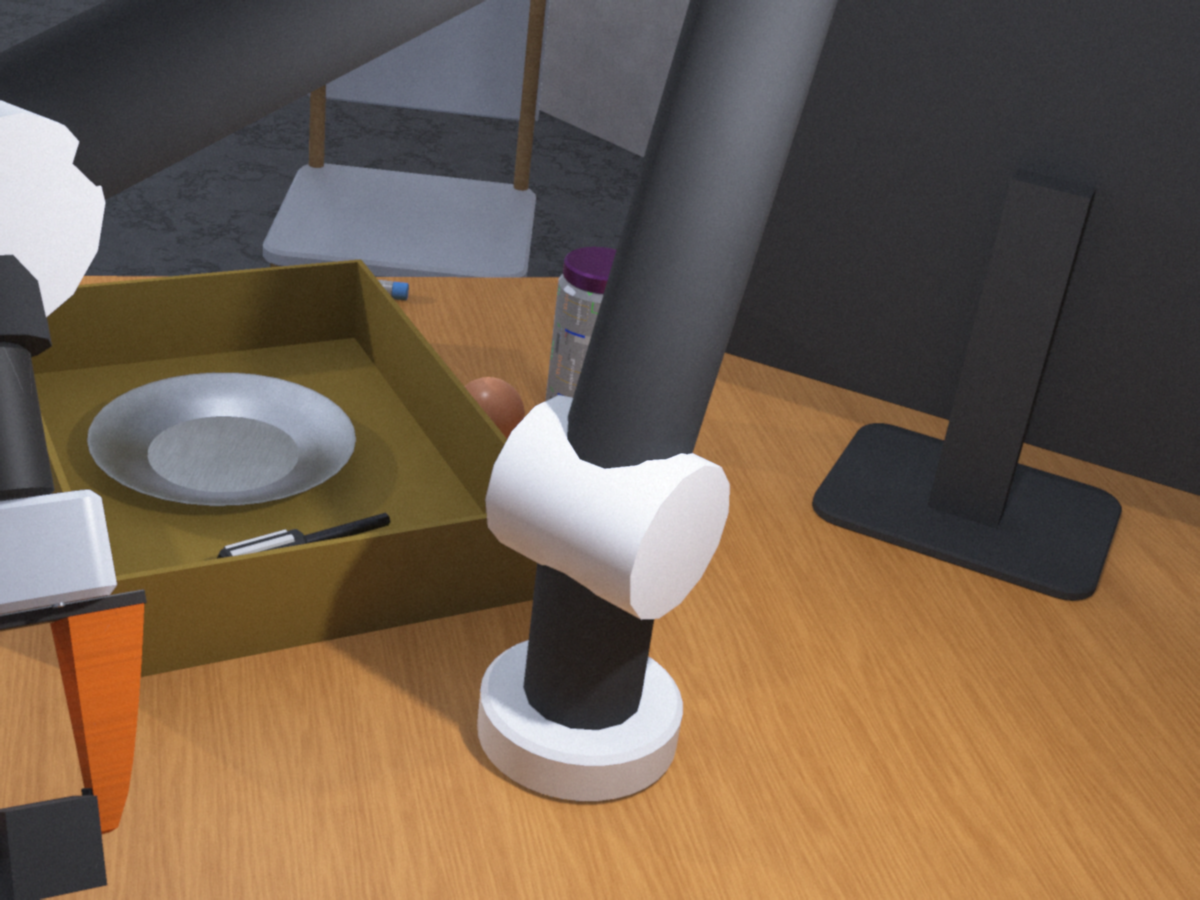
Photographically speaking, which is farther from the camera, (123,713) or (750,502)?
(750,502)

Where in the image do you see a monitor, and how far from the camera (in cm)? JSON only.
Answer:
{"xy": [994, 269], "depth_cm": 114.5}

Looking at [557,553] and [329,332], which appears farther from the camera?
[329,332]

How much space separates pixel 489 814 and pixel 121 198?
3.272 metres

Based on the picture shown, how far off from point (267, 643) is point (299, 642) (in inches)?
0.84

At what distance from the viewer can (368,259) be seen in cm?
265.2

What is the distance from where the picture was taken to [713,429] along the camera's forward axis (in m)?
1.337

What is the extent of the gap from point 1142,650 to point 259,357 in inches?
28.89

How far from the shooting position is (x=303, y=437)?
1233mm

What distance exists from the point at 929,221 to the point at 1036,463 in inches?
10.90

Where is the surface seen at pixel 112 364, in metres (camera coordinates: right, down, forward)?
(-0.396, -0.069, 1.309)

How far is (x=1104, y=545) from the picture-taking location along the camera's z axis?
4.032ft

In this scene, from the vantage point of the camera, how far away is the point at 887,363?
1240 millimetres

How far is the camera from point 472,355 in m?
1.402

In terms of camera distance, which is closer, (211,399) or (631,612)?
(631,612)

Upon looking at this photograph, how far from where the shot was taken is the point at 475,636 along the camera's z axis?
1060mm

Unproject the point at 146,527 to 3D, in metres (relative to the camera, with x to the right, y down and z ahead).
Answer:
(-0.315, 0.054, 1.119)

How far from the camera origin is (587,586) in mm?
884
